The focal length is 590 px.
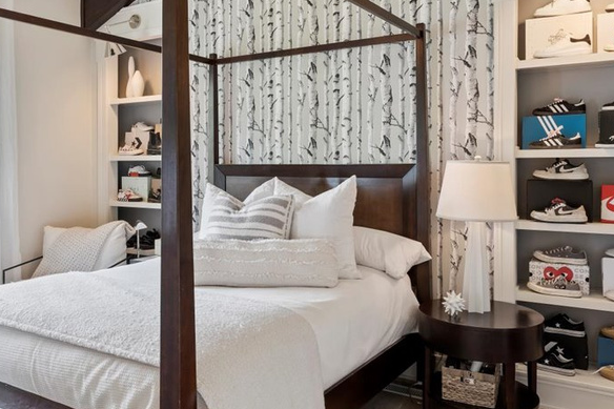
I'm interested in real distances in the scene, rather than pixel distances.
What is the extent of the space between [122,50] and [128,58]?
101mm

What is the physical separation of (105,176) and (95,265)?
93 cm

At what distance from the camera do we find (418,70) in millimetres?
3115

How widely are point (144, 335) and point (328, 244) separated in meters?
1.17

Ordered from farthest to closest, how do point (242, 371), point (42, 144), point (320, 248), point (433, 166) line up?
point (42, 144) → point (433, 166) → point (320, 248) → point (242, 371)

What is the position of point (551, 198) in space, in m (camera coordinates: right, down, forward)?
(1.21, -0.04, 3.06)

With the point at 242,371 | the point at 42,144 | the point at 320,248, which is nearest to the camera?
the point at 242,371

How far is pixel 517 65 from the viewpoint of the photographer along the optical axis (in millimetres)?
2988

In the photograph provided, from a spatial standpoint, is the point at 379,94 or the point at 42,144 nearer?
the point at 379,94

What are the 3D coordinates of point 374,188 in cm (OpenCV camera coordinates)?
(37, -9, 333)

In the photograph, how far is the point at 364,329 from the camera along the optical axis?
8.21ft

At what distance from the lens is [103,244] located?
394 cm

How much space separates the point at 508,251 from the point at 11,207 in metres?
3.06

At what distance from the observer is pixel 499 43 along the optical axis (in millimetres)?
3022

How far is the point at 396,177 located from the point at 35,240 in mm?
2597

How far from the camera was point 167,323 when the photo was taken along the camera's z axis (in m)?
1.49

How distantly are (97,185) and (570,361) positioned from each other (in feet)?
11.3

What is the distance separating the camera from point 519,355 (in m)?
2.57

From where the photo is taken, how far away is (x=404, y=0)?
3.31 meters

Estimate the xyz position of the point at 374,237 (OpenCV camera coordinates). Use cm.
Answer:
(34, 16, 312)

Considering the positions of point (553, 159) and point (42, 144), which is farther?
point (42, 144)

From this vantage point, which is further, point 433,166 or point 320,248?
point 433,166

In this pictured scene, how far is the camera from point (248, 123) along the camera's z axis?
3.89 meters
